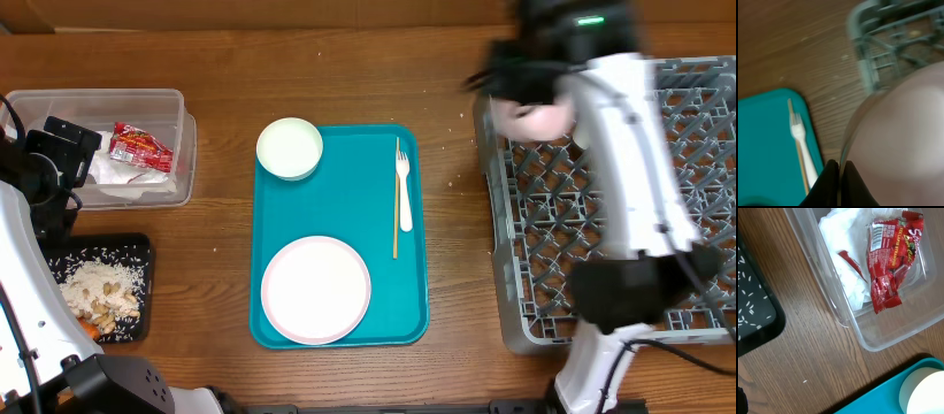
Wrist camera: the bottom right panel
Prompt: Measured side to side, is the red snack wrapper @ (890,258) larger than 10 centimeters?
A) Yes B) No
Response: B) No

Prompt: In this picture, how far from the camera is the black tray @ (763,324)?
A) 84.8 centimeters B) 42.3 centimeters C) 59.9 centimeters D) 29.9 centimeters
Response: D) 29.9 centimeters

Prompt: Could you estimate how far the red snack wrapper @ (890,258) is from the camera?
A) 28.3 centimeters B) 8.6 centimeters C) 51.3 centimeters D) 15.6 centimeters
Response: A) 28.3 centimeters

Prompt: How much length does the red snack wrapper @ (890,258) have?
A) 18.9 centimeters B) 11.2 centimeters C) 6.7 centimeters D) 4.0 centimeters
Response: B) 11.2 centimeters

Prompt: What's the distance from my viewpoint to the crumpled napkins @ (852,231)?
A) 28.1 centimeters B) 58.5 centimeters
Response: A) 28.1 centimeters

